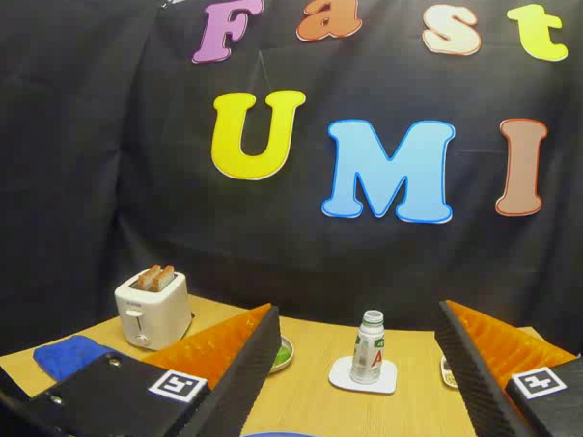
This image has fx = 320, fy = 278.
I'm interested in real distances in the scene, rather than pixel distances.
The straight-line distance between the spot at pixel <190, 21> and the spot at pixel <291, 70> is 55.7 cm.
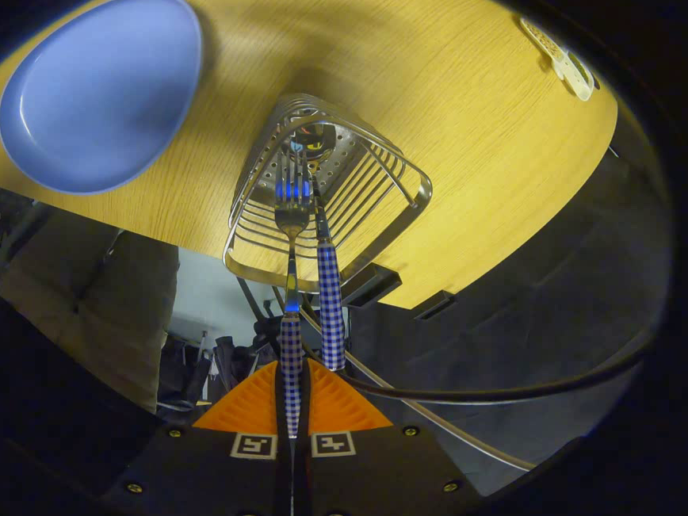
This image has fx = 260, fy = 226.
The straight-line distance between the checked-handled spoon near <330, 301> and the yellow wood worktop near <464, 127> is 21.0 cm.
